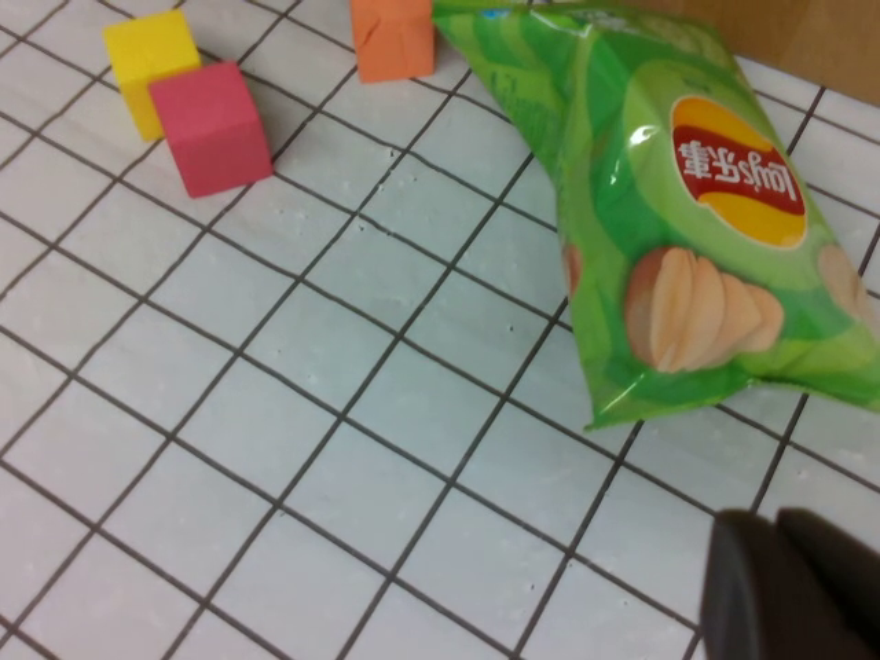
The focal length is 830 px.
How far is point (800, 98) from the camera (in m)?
0.378
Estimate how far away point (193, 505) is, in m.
0.291
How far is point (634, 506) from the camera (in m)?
0.293
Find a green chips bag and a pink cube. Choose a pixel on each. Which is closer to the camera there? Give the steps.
Green chips bag: at (712, 282), depth ≈ 25.4 cm
Pink cube: at (206, 109), depth ≈ 32.6 cm
Depths: 25.4 < 32.6
Closer: green chips bag
